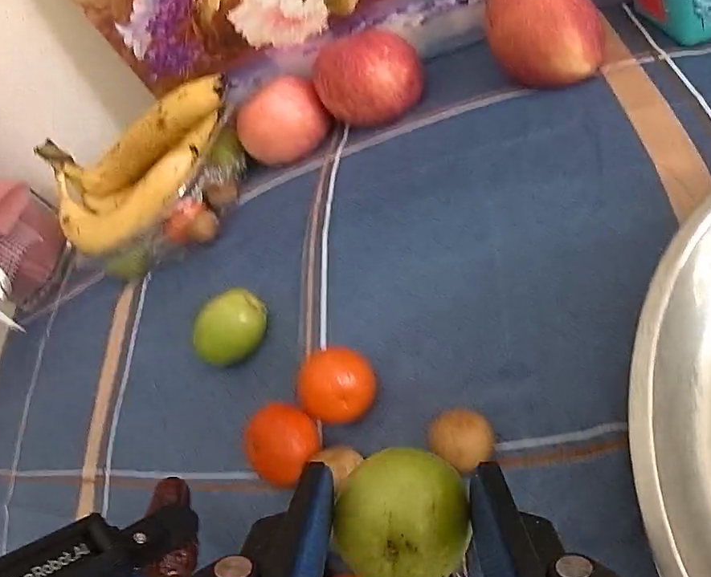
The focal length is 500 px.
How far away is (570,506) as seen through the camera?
0.162 metres

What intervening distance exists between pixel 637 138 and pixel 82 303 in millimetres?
542

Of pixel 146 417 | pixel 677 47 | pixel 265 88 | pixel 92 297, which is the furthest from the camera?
pixel 92 297

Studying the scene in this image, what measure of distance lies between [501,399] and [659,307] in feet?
0.259

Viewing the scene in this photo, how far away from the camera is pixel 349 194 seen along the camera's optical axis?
0.321 metres

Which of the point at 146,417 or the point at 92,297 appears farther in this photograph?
the point at 92,297

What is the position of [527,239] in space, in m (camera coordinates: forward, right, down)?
(0.232, 0.084, -0.025)

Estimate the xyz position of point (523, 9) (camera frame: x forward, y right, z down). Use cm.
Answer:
(24.6, 9.4, -16.9)

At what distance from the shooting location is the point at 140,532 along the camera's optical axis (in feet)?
0.555

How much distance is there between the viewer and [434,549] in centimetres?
10.4

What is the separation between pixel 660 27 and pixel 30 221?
69.7 centimetres

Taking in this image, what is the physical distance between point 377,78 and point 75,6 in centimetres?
36.4

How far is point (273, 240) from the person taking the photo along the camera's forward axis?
34.2cm

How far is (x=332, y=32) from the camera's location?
36.6 cm

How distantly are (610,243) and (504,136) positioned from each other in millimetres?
104

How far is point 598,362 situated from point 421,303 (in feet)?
0.312

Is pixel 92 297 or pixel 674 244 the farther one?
pixel 92 297

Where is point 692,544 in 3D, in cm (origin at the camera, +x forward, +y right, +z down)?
(11.5, 10.8, 8.0)

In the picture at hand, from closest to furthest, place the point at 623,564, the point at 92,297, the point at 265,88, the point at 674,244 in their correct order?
the point at 623,564
the point at 674,244
the point at 265,88
the point at 92,297

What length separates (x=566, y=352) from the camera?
0.639 ft

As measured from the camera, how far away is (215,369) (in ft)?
1.021

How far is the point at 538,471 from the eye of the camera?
176 mm

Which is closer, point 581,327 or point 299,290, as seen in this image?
point 581,327
